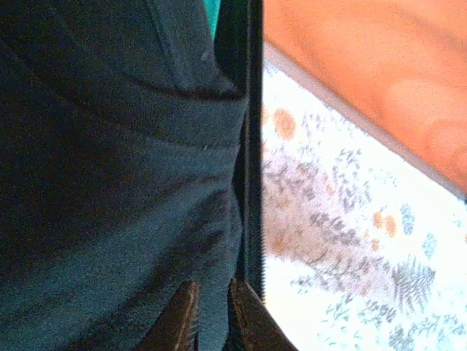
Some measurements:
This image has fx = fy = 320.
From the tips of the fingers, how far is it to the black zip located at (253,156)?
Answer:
~9.6 centimeters
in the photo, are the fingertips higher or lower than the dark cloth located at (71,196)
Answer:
lower
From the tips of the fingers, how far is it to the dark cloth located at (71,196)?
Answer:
~6.3 centimeters
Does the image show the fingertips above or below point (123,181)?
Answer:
below
